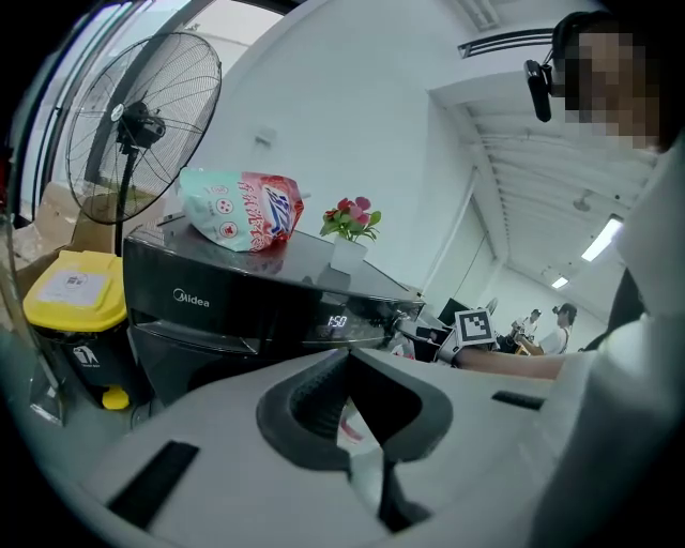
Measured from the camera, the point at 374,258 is 131.3 centimetres away.
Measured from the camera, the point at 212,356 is 17.5 centimetres away.
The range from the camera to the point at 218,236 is 18.1 centimetres.
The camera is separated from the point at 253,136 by 61.1 centimetres.
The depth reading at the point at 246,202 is 20.3 centimetres.
